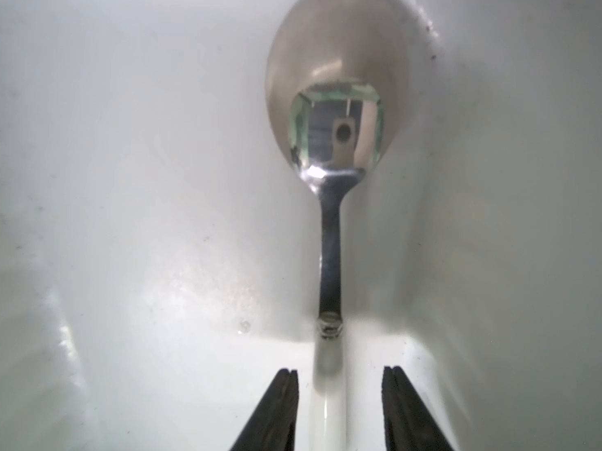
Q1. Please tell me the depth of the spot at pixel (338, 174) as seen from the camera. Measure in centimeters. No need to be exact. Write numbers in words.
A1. eight centimetres

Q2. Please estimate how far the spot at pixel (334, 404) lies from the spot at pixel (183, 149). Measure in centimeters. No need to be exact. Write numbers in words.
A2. ten centimetres

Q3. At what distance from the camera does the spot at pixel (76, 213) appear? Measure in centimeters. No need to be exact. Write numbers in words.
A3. nine centimetres

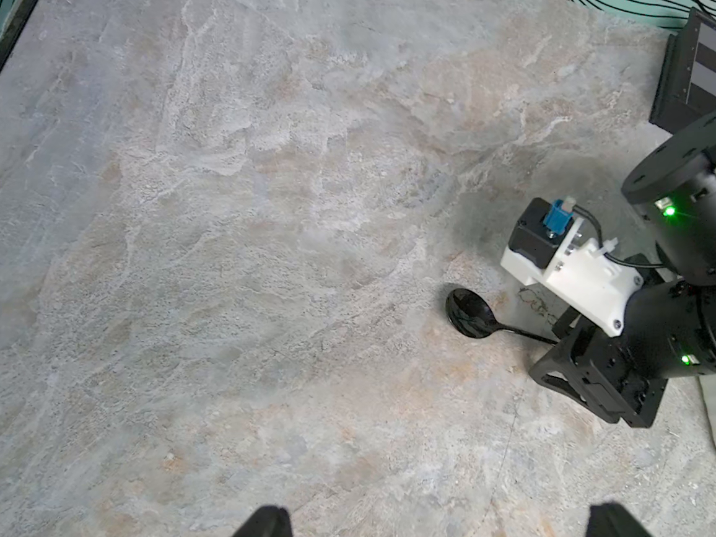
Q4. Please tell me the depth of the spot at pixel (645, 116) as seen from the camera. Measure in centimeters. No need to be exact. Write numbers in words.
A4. forty-six centimetres

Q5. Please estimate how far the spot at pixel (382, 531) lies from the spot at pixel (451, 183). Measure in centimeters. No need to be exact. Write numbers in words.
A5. twenty-nine centimetres

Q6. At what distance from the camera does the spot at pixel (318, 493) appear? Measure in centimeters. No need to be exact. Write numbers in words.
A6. thirty centimetres

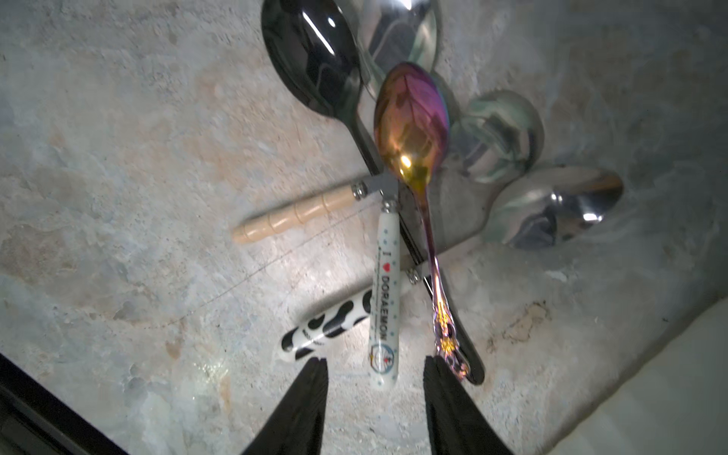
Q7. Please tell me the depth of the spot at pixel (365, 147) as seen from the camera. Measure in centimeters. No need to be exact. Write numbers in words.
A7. thirteen centimetres

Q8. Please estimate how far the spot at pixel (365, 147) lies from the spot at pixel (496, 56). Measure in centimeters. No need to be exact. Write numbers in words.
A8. seven centimetres

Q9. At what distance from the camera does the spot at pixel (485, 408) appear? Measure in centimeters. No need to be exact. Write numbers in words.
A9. fifteen centimetres

